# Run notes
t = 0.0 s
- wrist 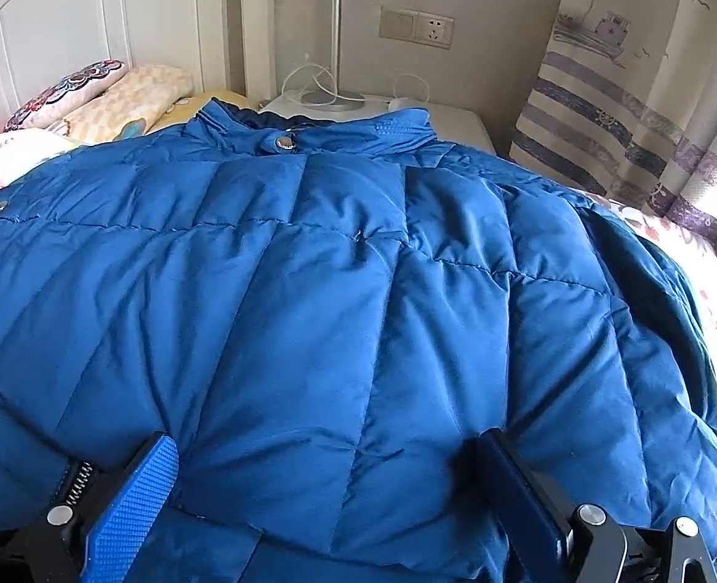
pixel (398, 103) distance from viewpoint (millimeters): 797
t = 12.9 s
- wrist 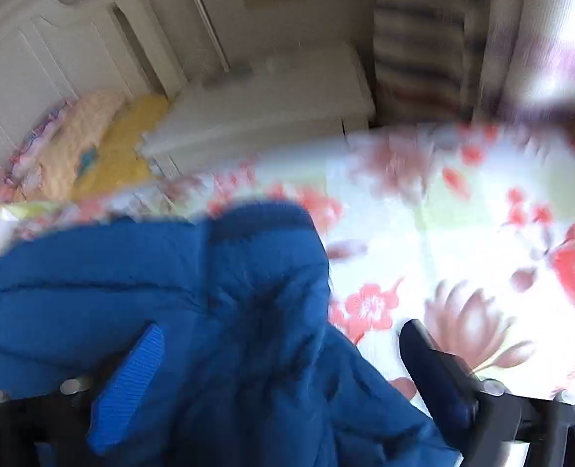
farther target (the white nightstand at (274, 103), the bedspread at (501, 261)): white nightstand
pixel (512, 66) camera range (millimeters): 175
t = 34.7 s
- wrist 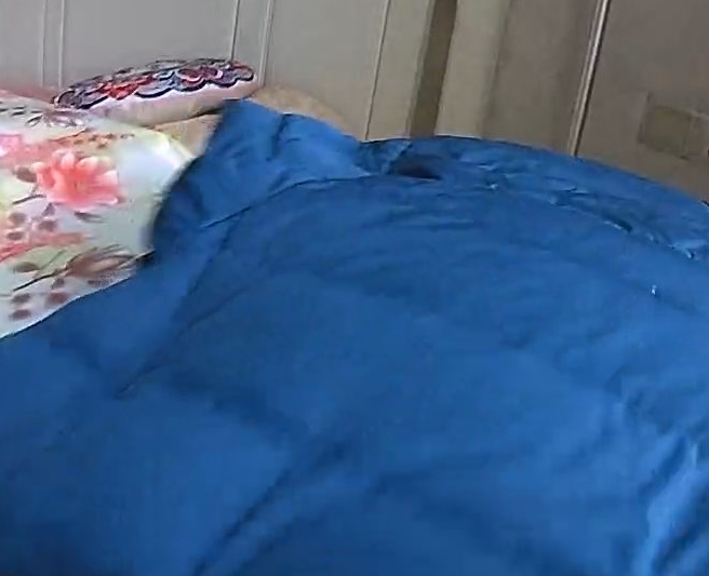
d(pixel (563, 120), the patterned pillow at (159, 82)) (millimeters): 649
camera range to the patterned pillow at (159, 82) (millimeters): 1000
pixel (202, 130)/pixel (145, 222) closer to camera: pixel (145, 222)
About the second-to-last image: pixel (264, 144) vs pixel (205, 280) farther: pixel (264, 144)
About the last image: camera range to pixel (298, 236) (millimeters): 180
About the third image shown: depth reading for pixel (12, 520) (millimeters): 114
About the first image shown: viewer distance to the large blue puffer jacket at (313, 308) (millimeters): 129
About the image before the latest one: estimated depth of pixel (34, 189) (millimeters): 630
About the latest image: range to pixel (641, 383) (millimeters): 137
